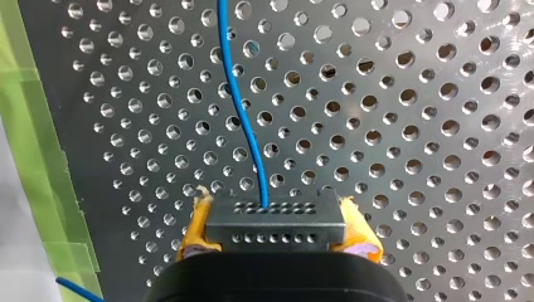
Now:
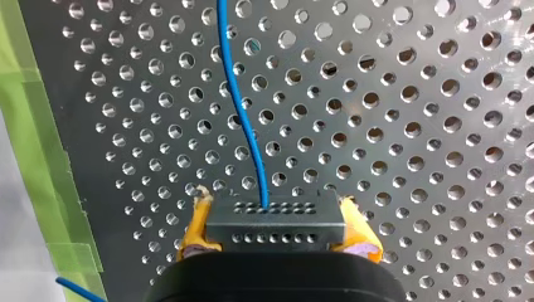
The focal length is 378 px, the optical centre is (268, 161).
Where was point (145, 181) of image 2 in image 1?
[143, 182]
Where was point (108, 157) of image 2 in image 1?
[106, 157]
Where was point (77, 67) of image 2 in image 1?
[76, 67]
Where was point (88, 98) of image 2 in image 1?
[87, 98]
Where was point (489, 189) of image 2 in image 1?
[486, 192]
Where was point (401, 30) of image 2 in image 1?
[400, 34]
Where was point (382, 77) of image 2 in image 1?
[380, 80]
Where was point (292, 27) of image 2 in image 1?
[292, 29]
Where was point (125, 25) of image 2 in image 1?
[124, 26]
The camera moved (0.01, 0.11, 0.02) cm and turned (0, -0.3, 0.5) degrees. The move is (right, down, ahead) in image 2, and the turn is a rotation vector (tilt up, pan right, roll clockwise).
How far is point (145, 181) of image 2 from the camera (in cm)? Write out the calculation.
Match in image 1: (143, 182)
Lens distortion: small
Without the rotation = (143, 182) rotated by (0, 0.3, -0.5) degrees = (145, 183)
Shift in y = 183 − 181 = 2 px, too small to triangulate
Depth by eye ≈ 25.8 cm
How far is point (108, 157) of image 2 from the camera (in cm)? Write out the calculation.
Match in image 1: (106, 157)
Lens distortion: small
Without the rotation = (106, 157) rotated by (0, 0.3, -0.5) degrees = (108, 158)
Shift in y = 158 − 157 = 1 px, too small to triangulate
Depth by eye ≈ 25.7 cm
